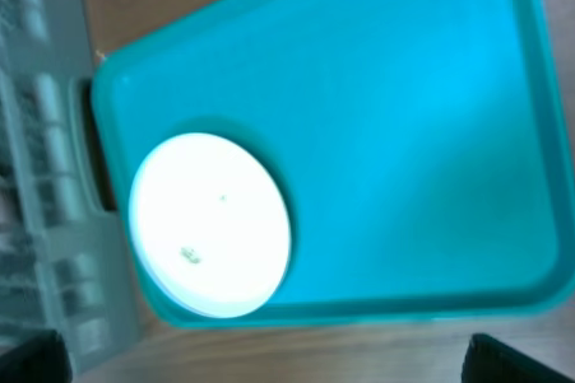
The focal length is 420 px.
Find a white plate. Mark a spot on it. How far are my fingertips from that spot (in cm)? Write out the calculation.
Where the fingertips would meet: pixel (263, 354), depth ≈ 9.5 cm
White plate: pixel (209, 223), depth ≈ 41.7 cm
Ahead = object depth - fingertip depth = 41.7 - 9.5 = 32.2 cm
Right of the fingertips ≈ -5.4 cm
Down from the fingertips ≈ -1.4 cm
Straight-line distance = √(ahead² + right² + down²) = √(32.2² + (-5.4)² + (-1.4)²) = 32.7 cm
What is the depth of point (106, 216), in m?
0.468
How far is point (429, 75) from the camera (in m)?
0.312
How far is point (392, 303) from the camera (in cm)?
35.3
